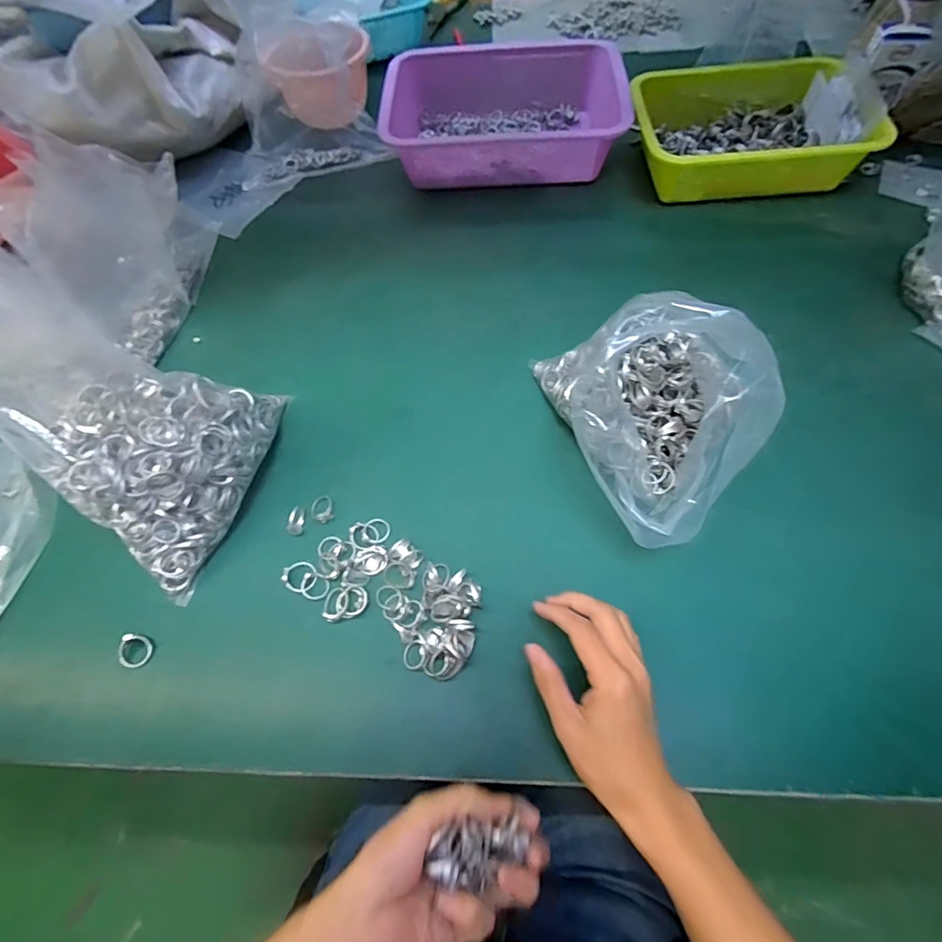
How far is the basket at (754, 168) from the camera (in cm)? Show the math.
Edges: (641, 143), (893, 122)
Actual size ~ 31.6 cm
Size in the image = sqrt((893 - 641)**2 + (143 - 122)**2) = 253 px
Focal length ~ 510 px
Distance = focal length * actual size / size in the image = 510 * 31.6 / 253 = 63.7 cm
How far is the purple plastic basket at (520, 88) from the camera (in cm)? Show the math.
Edges: (377, 120), (634, 109)
Actual size ~ 34.8 cm
Size in the image = sqrt((634 - 377)**2 + (120 - 109)**2) = 257 px
Distance = focal length * actual size / size in the image = 510 * 34.8 / 257 = 69.1 cm
